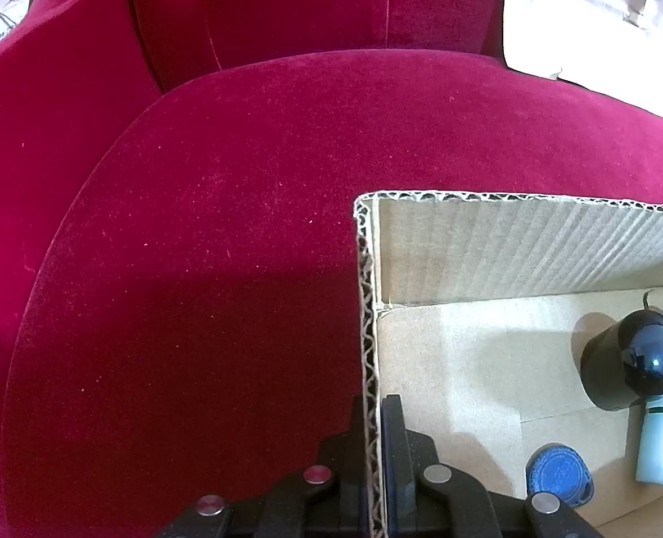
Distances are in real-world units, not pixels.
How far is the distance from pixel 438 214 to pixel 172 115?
0.379 m

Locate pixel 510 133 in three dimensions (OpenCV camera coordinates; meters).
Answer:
(0.151, -0.123, 0.257)

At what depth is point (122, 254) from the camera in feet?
0.851

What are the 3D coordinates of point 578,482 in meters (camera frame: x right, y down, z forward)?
(0.116, 0.102, 0.110)

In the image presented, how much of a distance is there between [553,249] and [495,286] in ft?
0.123

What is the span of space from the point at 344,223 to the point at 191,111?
26.9 centimetres

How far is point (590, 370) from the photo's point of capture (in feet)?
0.432

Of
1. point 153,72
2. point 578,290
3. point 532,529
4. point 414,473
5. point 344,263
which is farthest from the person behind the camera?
point 153,72

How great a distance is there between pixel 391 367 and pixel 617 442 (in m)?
0.132

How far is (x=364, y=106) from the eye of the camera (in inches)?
11.84

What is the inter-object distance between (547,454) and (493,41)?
0.463 metres

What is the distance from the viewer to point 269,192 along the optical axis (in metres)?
0.258

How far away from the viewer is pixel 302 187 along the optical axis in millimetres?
255

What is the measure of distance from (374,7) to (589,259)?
403 millimetres

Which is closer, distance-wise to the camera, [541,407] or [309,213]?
[541,407]

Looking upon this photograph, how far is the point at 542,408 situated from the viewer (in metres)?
0.135

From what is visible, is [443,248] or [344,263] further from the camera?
[344,263]

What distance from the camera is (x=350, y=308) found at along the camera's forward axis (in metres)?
0.201

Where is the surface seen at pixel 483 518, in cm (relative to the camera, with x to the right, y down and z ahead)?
(3.0, 5.2, 5.3)

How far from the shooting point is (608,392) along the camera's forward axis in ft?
0.390

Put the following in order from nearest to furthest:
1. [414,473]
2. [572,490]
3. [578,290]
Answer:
[414,473], [572,490], [578,290]

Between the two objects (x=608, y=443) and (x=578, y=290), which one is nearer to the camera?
(x=608, y=443)

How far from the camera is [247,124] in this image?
0.315m
